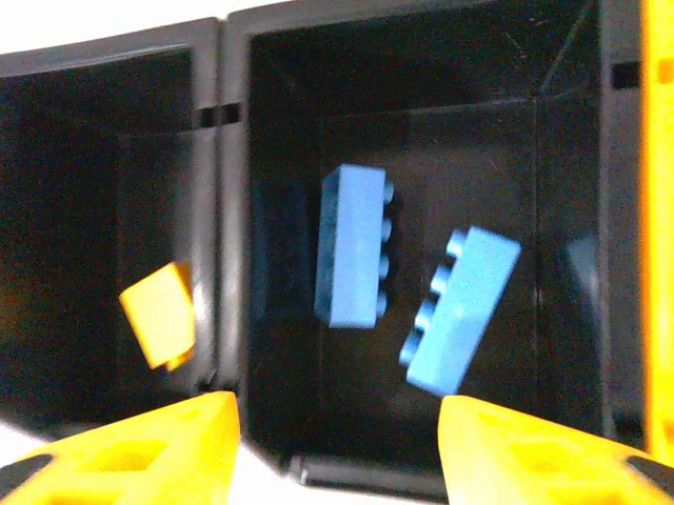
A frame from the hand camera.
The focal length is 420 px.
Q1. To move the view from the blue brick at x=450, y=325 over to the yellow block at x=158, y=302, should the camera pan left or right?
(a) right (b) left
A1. (b) left

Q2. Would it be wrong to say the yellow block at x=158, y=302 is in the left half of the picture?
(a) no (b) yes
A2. (a) no

